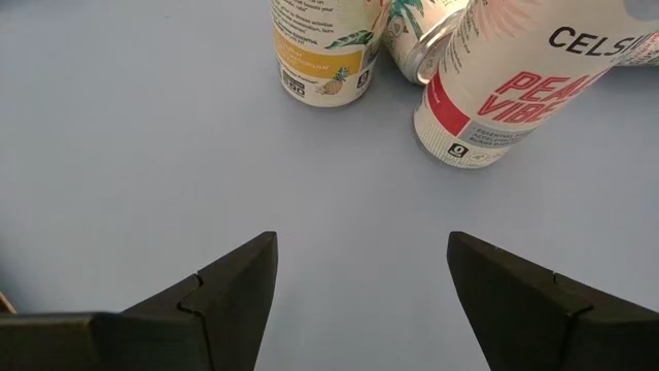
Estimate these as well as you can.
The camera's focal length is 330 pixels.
I'm trying to figure out how much farther back the spot at pixel (170, 21) is than the spot at pixel (431, 241). Any idea? Reply in plain English. The spot at pixel (170, 21) is farther from the camera than the spot at pixel (431, 241) by 3.9 cm.
Could you tell me how far apart the spot at pixel (431, 241) and the spot at pixel (299, 274) really are? Reply in plain English. In the real scene, the spot at pixel (431, 241) and the spot at pixel (299, 274) are separated by 7.3 cm, point to point.
what is distance of the spot at pixel (195, 281) to the camera
Reply in plain English. Relative to the camera, the spot at pixel (195, 281) sits at a depth of 7.0 cm.
